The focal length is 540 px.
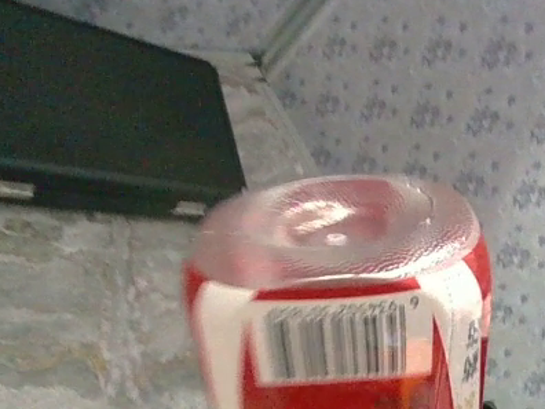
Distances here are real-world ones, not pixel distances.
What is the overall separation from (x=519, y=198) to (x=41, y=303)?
562mm

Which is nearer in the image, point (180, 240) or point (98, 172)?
point (98, 172)

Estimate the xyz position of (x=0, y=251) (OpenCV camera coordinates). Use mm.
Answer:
(-235, 42, 497)

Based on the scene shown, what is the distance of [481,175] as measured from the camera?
2.319 feet

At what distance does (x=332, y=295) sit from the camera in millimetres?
99

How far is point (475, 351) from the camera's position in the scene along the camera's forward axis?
0.357 ft

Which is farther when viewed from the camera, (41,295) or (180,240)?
(180,240)

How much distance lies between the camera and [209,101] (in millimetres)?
658

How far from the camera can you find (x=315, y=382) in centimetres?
10.5

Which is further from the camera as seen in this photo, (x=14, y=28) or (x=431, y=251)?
(x=14, y=28)

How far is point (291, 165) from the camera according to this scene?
2.580 ft

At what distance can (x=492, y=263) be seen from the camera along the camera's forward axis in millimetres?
714

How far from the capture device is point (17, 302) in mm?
481

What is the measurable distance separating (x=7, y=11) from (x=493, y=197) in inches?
23.27

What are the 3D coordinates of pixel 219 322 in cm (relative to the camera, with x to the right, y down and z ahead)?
(-1.0, 2.3, 10.7)

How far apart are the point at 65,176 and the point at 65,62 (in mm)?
130

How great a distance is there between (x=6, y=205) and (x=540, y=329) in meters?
0.64

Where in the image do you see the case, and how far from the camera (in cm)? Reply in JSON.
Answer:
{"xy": [70, 103], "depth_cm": 54.0}
